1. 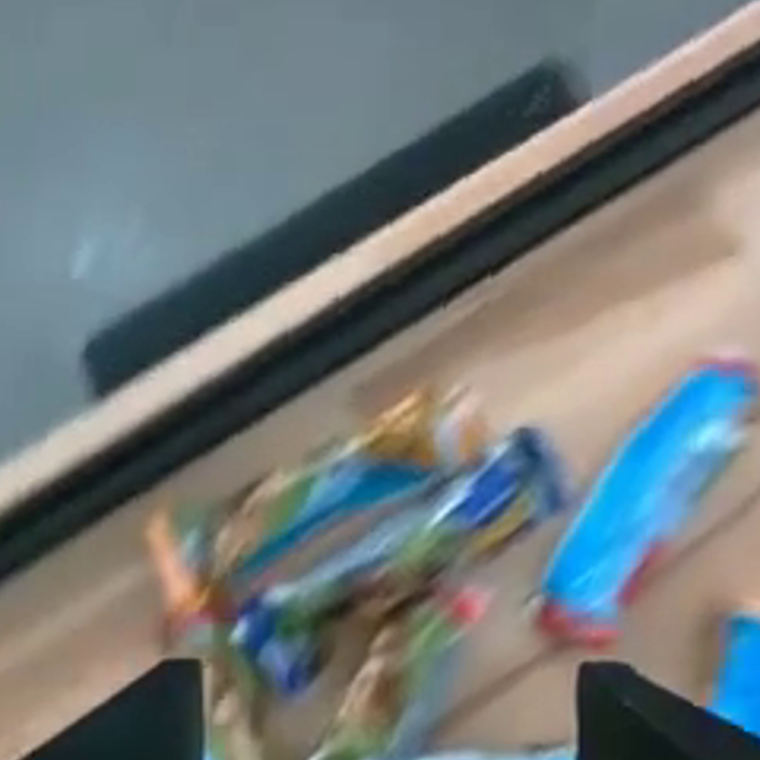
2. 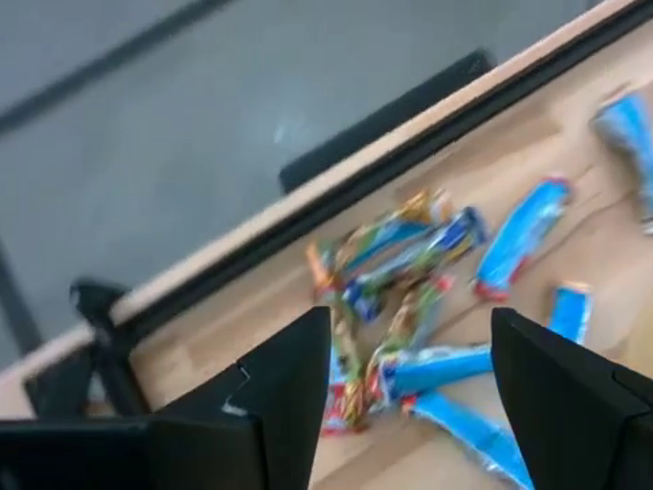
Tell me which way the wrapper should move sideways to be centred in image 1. Left.
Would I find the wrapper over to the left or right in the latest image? Right.
